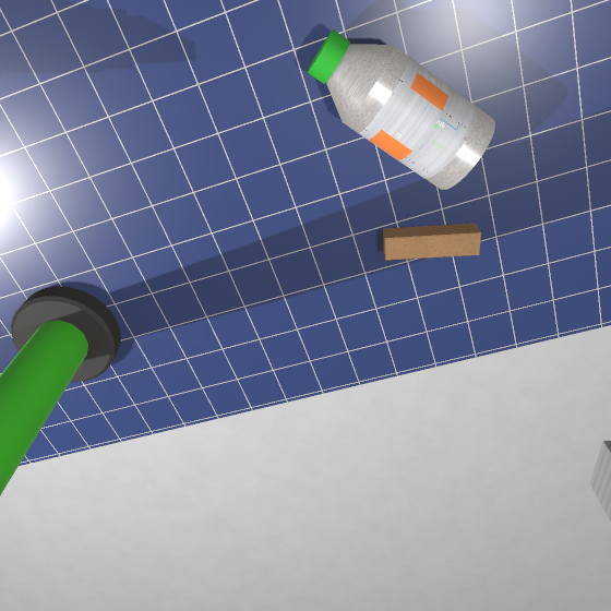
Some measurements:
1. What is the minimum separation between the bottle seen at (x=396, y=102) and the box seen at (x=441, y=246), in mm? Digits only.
41
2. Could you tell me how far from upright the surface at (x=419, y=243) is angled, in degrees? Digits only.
90
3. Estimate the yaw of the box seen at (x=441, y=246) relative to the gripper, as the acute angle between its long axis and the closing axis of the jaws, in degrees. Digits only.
4
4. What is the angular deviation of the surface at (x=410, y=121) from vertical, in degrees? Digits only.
90
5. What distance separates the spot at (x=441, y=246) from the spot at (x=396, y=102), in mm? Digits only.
127
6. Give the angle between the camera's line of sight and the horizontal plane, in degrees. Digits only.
59
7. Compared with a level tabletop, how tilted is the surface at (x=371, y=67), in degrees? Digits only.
43
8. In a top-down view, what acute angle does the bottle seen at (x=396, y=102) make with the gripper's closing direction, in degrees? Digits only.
34
